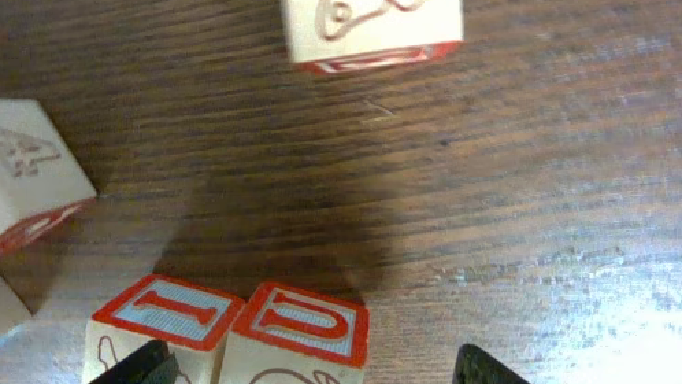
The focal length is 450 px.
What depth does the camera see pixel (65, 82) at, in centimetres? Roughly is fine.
approx. 12 cm
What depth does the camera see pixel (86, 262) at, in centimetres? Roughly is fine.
approx. 13 cm
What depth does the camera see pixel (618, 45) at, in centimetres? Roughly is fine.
approx. 10 cm
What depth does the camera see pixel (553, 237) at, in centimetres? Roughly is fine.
approx. 11 cm
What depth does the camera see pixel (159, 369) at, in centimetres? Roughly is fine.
approx. 8 cm
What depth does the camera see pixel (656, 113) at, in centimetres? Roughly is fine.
approx. 11 cm
